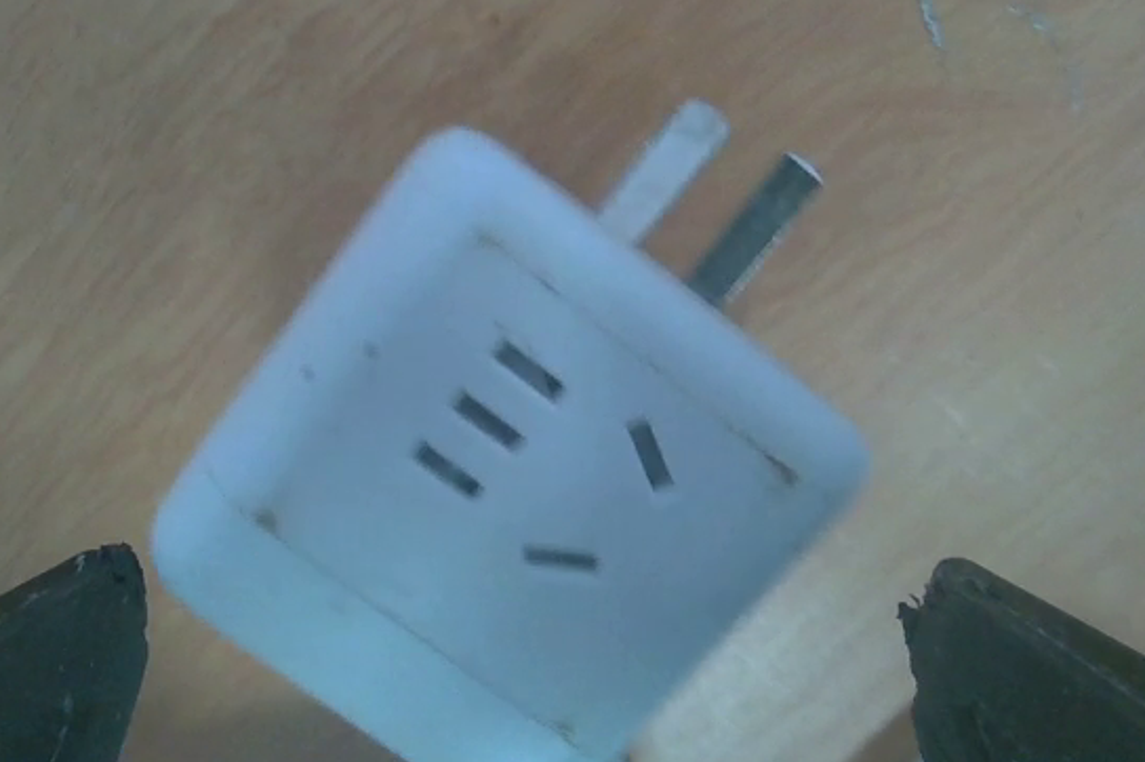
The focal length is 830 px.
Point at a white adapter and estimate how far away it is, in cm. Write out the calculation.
Pixel: (508, 474)
Edge pixels: (344, 714), (670, 274)
Apparent size = sqrt((670 - 344)**2 + (714 - 274)**2) = 548 px
Physical size ~ 5.6 cm
Depth = focal length * physical size / apparent size = 830 * 5.6 / 548 = 8.5 cm
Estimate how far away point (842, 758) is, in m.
0.149
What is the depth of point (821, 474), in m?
0.079
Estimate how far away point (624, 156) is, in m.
0.130
